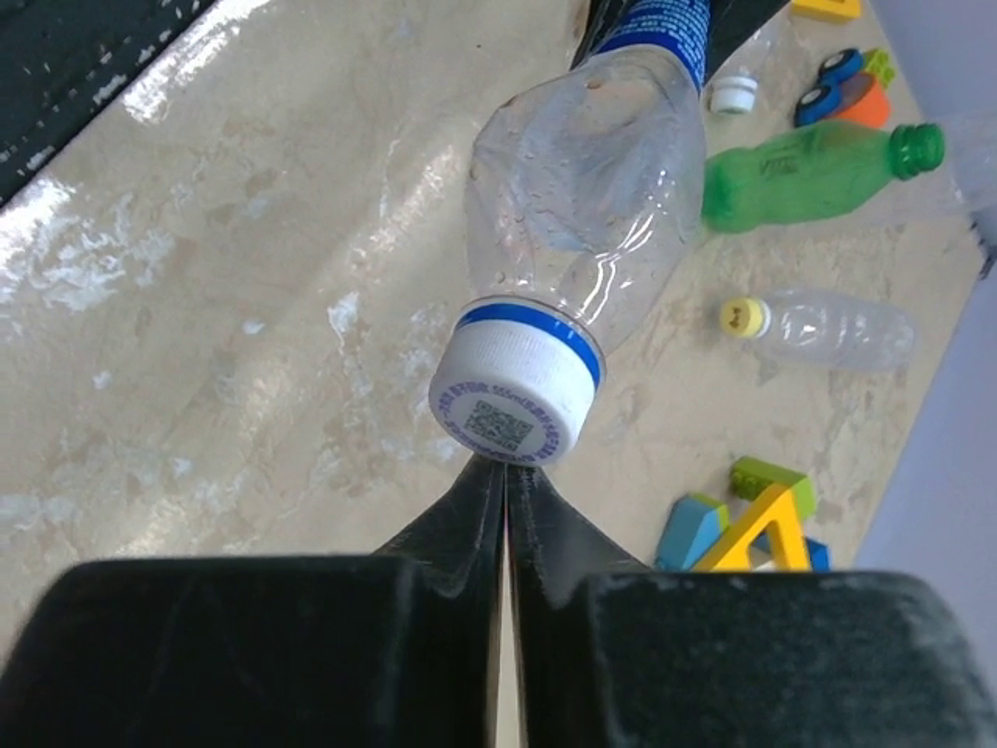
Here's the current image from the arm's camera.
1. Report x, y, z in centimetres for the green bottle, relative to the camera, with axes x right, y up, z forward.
(18.8, 13.1, 37.5)
